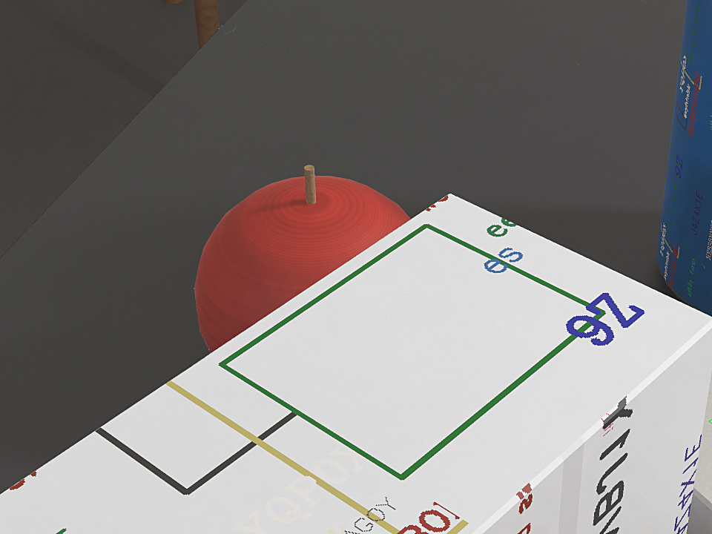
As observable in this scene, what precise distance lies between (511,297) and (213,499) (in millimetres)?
70

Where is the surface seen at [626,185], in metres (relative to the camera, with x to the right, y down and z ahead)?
(0.087, -0.026, 0.466)

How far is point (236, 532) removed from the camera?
0.220 metres

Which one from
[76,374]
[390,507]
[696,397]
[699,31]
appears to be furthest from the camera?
[76,374]

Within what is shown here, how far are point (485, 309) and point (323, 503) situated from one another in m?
0.055

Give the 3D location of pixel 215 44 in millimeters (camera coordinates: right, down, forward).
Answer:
(-53, -84, 550)

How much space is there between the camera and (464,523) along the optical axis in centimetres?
22.0

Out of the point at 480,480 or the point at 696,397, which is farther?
the point at 696,397

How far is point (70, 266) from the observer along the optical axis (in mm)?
440

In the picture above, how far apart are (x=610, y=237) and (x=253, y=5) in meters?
0.201

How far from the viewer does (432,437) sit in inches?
9.27

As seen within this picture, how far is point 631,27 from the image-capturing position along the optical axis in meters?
0.551

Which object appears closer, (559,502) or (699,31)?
(559,502)

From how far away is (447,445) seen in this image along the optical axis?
23.4 cm

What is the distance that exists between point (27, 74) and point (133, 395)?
64.94 inches

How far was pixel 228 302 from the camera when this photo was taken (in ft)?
1.164

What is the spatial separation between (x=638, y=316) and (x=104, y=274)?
0.218 metres

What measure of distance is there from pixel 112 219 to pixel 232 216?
10.4 centimetres

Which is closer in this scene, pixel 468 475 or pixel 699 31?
pixel 468 475

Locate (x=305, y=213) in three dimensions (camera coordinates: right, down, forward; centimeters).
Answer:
(-1.2, -1.3, 35.7)

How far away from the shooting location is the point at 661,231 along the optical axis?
0.419 metres

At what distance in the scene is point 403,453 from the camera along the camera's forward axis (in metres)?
0.233

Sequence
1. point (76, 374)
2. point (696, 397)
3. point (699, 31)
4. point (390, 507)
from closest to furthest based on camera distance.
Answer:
point (390, 507) < point (696, 397) < point (699, 31) < point (76, 374)
